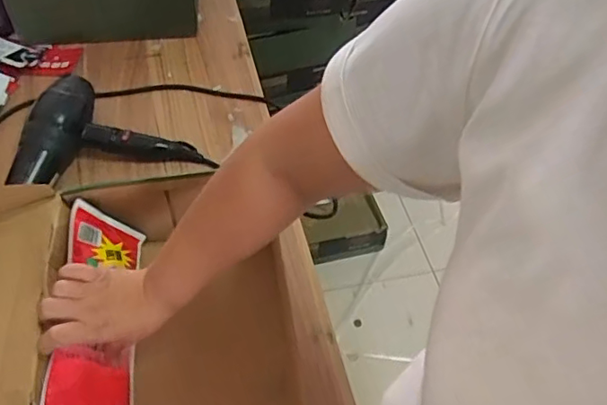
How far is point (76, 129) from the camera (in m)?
0.782
